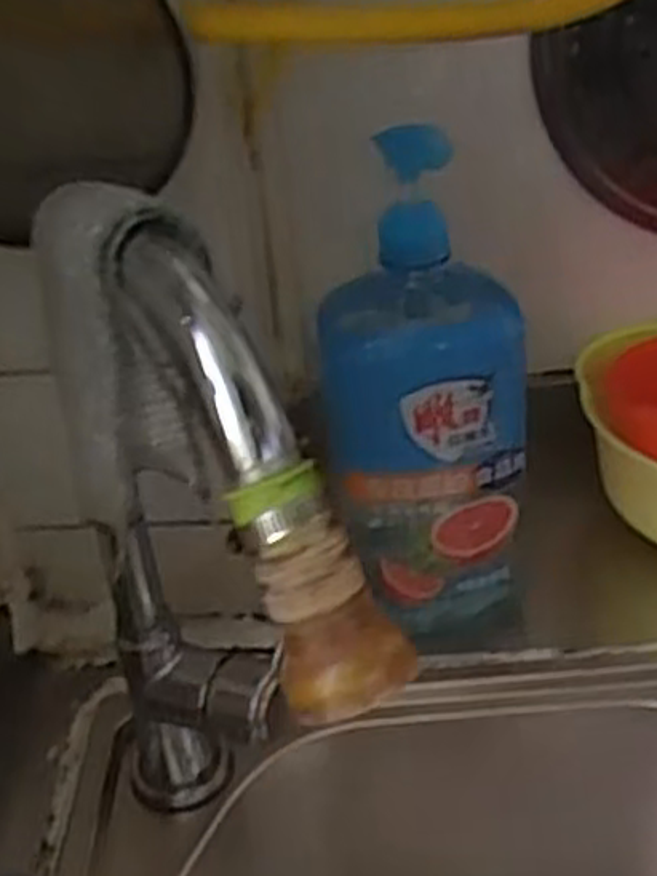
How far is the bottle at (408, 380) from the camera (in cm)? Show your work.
Endpoints: (421, 122), (421, 638)
Physical size: about 28.0 cm
Size in the image = 638 - 122 = 516 px
Focal length: about 1090 px
Distance = focal length * physical size / size in the image = 1090 * 28.0 / 516 = 59.1 cm
